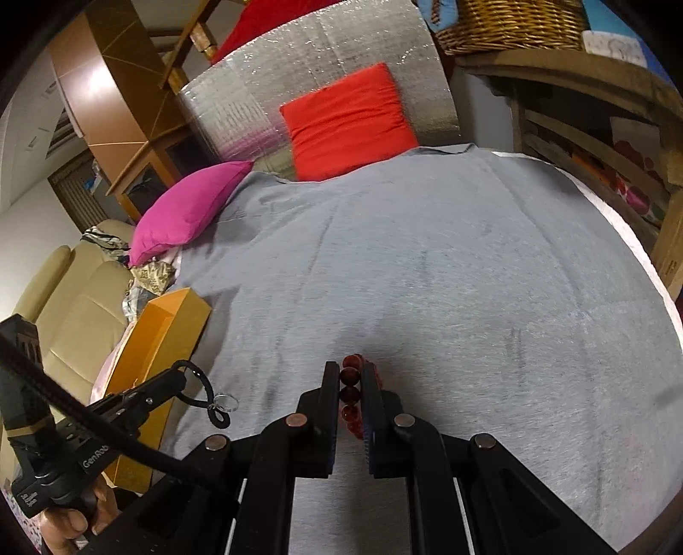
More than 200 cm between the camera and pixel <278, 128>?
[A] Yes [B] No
B
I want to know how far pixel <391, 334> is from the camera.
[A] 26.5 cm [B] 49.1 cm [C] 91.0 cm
A
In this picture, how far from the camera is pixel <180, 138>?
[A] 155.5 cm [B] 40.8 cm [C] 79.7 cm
C
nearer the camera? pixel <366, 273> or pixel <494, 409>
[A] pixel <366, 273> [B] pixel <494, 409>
B
